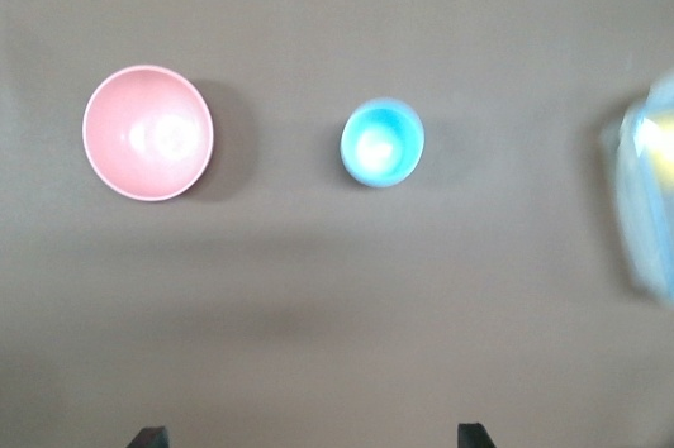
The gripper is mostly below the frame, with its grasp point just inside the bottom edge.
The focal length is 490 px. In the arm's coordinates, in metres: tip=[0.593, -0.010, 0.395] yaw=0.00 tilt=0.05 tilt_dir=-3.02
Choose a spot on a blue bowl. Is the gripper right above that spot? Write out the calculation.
Blue bowl: pixel (383, 137)
Spot straight below the gripper: (354, 261)
Error right in the image ≈ 0.035 m
Error up in the image ≈ 0.138 m
Image right, in the arm's axes = (cos(yaw), sin(yaw)) = (cos(0.00), sin(0.00)) = (1.000, 0.000)
Image up, in the arm's axes = (-sin(yaw), cos(yaw)) = (0.000, 1.000)
Move = error right * image right + error up * image up = 0.035 * (1.000, 0.000) + 0.138 * (0.000, 1.000) = (0.035, 0.138) m
Target = tip + move = (0.593, -0.010) + (0.035, 0.138) = (0.628, 0.128) m
Length of the move = sqrt(0.035^2 + 0.138^2) = 0.142 m
Lined up (within 0.02 m)? 0.142 >= 0.02, so no
